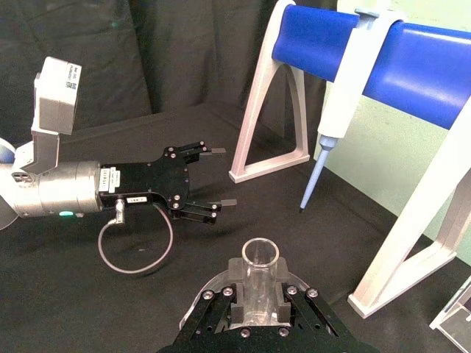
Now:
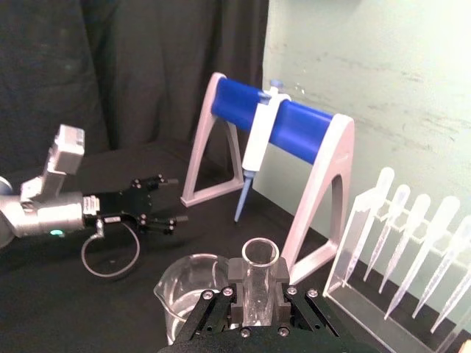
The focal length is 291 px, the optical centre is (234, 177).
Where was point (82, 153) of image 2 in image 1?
[74, 103]
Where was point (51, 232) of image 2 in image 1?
[60, 213]
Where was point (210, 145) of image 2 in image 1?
[265, 110]
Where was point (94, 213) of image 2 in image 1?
[112, 191]
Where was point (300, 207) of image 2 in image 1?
[415, 196]
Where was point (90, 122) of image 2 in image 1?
[127, 80]
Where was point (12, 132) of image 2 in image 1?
hidden
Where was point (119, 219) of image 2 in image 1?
[146, 199]
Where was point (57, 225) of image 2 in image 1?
[65, 205]
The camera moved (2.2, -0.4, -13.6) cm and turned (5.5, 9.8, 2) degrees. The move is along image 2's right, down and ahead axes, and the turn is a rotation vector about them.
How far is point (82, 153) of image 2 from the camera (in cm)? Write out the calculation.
Match in image 1: (74, 103)
Lens distortion: small
With the camera's turn undone = (74, 103) rotated by (-5.5, -9.8, -2) degrees = (4, 132)
Shift in x = 4 - 82 = -78 px
Pixels from centre = 4 - 234 = -230 px
Depth = (focal length × move right - pixels from centre × move ahead) / shift = (291 × 2.2 - (-230) × (-13.6)) / (-78) = (640.2 - 3128) / (-78) = -2487.8 / (-78) = 31.9 cm
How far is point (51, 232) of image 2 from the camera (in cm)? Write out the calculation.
Match in image 1: (60, 213)
Lens distortion: small
With the camera's turn undone = (60, 213) rotated by (-5.5, -9.8, -2) degrees = (-18, 257)
Shift in x = -18 - 51 = -69 px
Pixels from centre = -18 - 234 = -252 px
Depth = (focal length × move right - pixels from centre × move ahead) / shift = (291 × 2.2 - (-252) × (-13.6)) / (-69) = (640.2 - 3427.2) / (-69) = -2787 / (-69) = 40.4 cm
